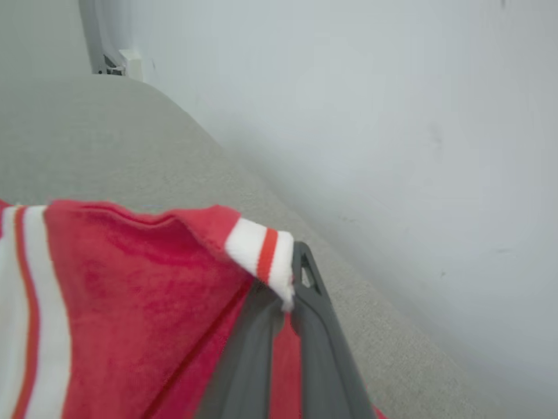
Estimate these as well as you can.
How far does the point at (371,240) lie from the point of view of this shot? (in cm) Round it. Around 47 centimetres.
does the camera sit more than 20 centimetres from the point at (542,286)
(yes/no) Yes.
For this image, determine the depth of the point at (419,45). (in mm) Around 322 millimetres.
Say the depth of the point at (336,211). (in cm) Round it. Around 51 centimetres.
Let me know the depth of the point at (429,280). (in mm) Around 418 millimetres.
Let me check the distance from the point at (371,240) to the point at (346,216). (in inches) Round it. Around 2 inches.
